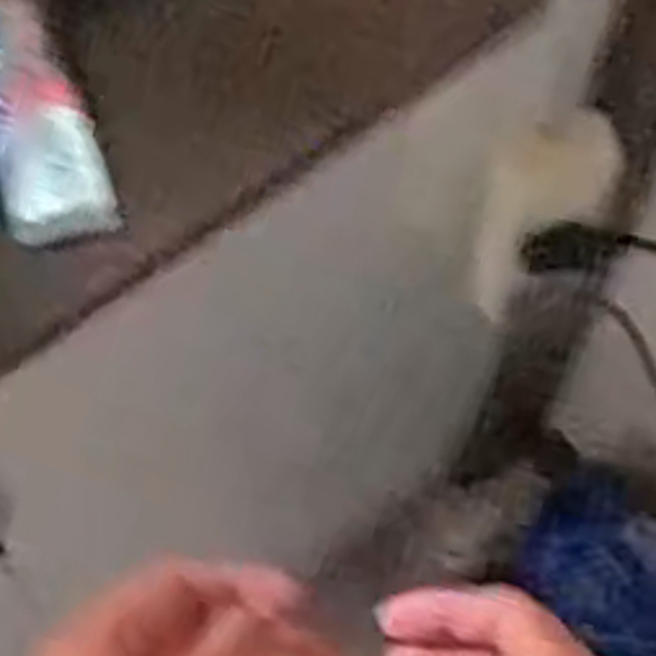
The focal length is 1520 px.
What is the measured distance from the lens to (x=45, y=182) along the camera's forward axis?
615 millimetres

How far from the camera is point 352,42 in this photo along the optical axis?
0.72 metres

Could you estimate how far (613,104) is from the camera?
0.75m

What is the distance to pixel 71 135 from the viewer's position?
0.62 m

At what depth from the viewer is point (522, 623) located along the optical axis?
0.43 meters

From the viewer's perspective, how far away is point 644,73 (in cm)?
74.1

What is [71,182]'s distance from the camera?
61.5 cm

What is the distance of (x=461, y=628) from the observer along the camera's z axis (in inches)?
17.46

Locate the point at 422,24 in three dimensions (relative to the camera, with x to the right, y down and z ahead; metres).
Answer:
(0.044, -0.142, 0.726)

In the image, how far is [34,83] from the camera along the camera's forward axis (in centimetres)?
63.1

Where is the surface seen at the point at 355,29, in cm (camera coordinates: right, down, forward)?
(1.3, -13.9, 72.0)
